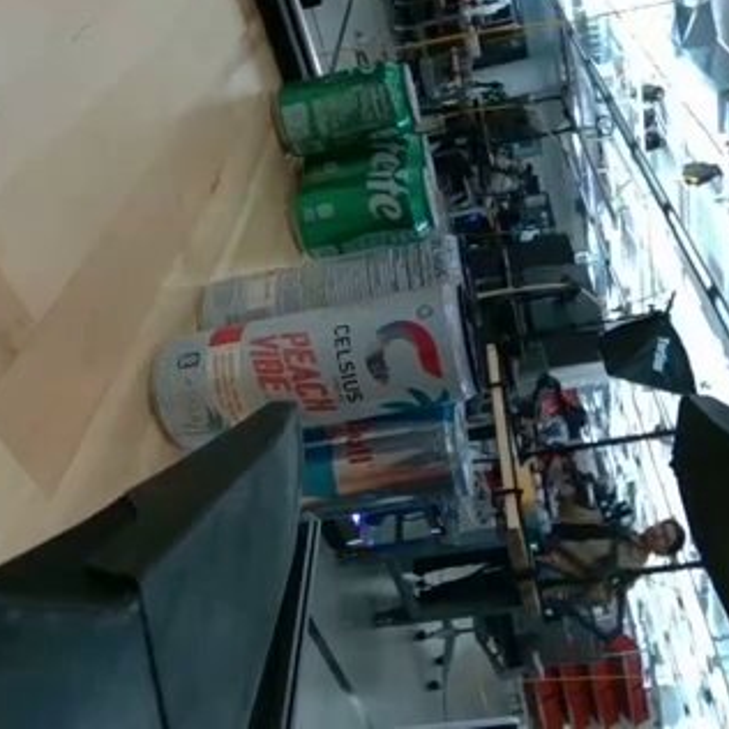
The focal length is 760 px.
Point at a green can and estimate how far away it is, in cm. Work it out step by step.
Location: (344, 109)
Edges: (278, 126), (413, 94)
Apparent size = sqrt((413 - 278)**2 + (126 - 94)**2) = 139 px
Actual size ~ 12.1 cm
Depth = focal length * actual size / apparent size = 760 * 12.1 / 139 = 66.2 cm
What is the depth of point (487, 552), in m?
3.594
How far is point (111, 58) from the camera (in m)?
0.391
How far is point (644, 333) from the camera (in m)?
2.960
